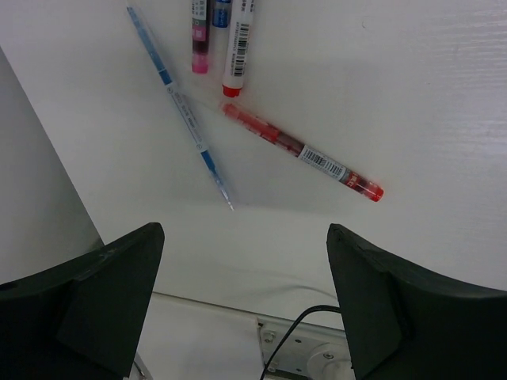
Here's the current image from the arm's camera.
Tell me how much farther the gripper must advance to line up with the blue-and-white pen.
3.6 inches
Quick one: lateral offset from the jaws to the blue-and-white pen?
left: 1.8 inches
